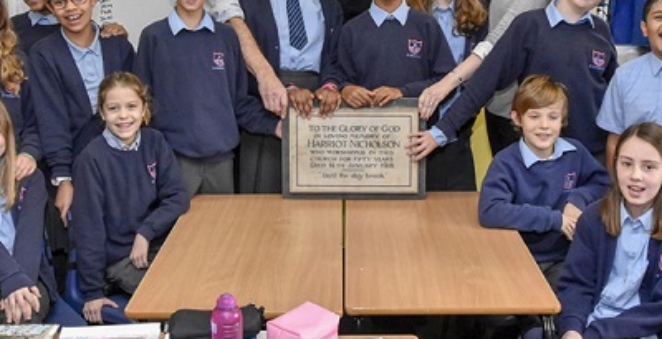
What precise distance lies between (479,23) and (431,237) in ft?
4.19

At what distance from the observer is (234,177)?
393 cm

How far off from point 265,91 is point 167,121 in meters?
0.41

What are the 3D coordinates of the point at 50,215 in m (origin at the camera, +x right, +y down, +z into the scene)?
(-1.08, 0.18, 3.51)

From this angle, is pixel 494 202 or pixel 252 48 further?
pixel 252 48

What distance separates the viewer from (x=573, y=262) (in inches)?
113

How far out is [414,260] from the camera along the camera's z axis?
2.78 meters

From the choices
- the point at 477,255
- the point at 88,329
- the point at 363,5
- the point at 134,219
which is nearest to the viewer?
the point at 88,329

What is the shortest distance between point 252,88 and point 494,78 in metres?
1.05

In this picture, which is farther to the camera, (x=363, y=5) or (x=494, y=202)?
(x=363, y=5)

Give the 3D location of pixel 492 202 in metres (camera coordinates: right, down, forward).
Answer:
(0.55, 0.11, 3.13)

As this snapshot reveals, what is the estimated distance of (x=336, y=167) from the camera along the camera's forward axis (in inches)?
137

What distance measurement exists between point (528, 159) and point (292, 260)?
3.25ft

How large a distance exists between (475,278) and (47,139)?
1829 millimetres

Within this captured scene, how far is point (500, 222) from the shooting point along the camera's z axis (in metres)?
3.09

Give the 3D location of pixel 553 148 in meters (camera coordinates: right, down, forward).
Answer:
(0.79, -0.08, 3.27)

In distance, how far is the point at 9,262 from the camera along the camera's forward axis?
3.00 meters

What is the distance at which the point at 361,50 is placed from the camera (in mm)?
3749

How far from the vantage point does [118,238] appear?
3338mm

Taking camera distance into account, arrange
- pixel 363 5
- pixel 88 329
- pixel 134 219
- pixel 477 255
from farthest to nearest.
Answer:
pixel 363 5 > pixel 134 219 > pixel 477 255 > pixel 88 329

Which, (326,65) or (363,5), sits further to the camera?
(363,5)

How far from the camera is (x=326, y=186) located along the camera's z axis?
349 cm

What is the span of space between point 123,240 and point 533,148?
1522mm
